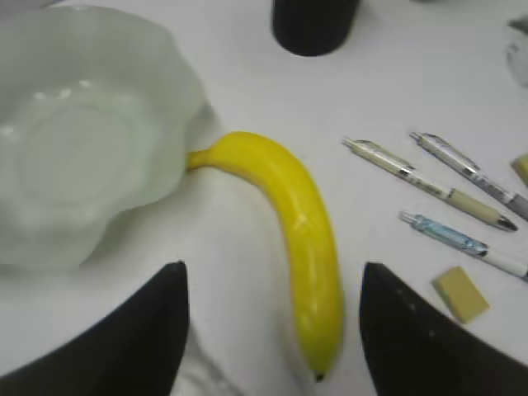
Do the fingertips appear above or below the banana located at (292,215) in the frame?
Below
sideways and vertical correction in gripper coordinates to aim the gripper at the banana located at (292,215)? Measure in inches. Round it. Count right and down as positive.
(1, 2)
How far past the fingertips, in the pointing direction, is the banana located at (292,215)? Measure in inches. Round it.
6
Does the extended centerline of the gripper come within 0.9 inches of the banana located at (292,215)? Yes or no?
No
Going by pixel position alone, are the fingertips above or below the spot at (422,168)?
Below
